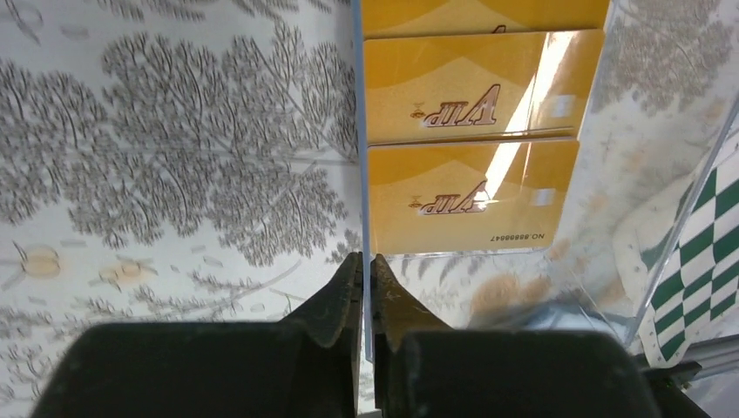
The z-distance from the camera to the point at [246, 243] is 7 in.
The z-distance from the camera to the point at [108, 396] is 1 in.
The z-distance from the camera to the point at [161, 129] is 5 in.
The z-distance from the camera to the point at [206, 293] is 7 in.
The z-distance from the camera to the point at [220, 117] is 6 in.
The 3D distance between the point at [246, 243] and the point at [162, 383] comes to 6 in.
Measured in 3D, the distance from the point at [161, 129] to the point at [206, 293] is 3 in.
